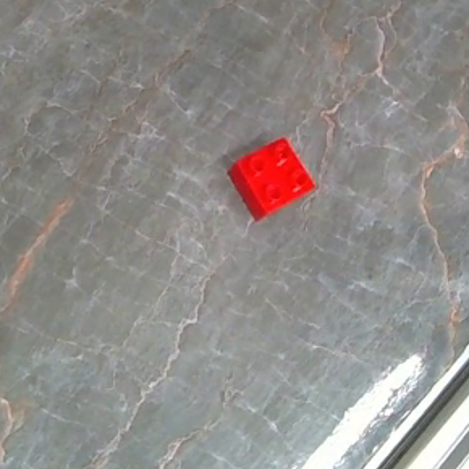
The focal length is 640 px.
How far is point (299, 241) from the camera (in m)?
0.338
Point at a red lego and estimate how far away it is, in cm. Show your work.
Pixel: (270, 178)
Edges: (241, 194), (300, 161)
Apparent size = sqrt((300 - 241)^2 + (194 - 161)^2) = 68 px
Real size: about 3.6 cm
Depth = focal length * real size / apparent size = 640 * 3.6 / 68 = 33.9 cm
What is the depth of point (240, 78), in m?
0.366
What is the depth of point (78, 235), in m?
0.319
